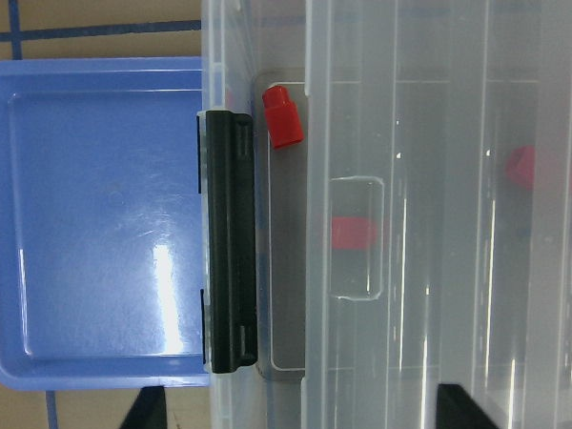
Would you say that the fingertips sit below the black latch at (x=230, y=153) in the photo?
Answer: Yes.
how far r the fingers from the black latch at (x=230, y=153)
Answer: Distance is 18.2 cm.
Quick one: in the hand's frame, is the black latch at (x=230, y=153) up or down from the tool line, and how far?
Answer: Move the gripper 9.5 cm up.
